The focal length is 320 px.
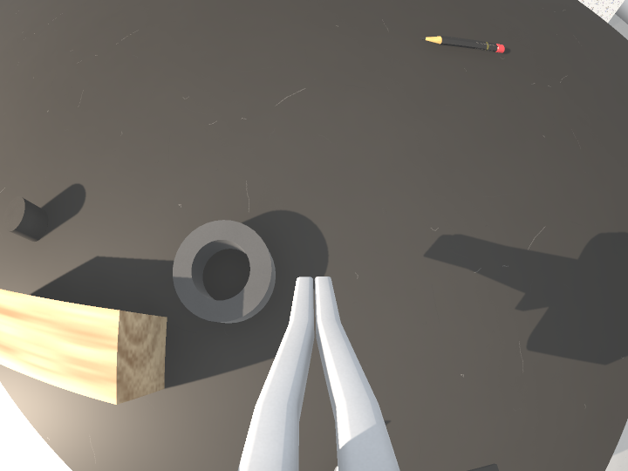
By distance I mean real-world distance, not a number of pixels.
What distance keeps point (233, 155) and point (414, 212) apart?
0.120 meters

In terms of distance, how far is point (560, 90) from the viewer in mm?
231

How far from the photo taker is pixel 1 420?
0.872m

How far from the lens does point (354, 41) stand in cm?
23.5

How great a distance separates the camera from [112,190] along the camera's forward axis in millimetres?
195

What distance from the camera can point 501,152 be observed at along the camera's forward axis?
20.6 centimetres

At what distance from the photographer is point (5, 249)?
0.596 feet

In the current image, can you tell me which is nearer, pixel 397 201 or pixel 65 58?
pixel 397 201

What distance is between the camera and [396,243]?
18.6 cm

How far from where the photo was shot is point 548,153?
20.8 cm

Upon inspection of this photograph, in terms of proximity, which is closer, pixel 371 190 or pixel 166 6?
pixel 371 190

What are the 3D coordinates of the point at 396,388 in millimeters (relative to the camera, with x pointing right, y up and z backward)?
(46, -85, -162)

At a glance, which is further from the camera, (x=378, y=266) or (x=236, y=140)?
(x=236, y=140)

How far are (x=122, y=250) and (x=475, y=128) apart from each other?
10.25 inches

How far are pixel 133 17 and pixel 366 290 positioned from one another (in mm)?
357

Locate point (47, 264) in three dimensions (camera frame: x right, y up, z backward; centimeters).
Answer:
(-19.3, -2.1, -17.9)

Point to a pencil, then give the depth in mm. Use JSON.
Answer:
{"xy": [466, 43], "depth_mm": 232}

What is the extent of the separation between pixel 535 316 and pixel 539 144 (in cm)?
13.7

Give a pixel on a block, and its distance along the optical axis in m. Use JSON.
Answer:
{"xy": [83, 346], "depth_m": 0.117}
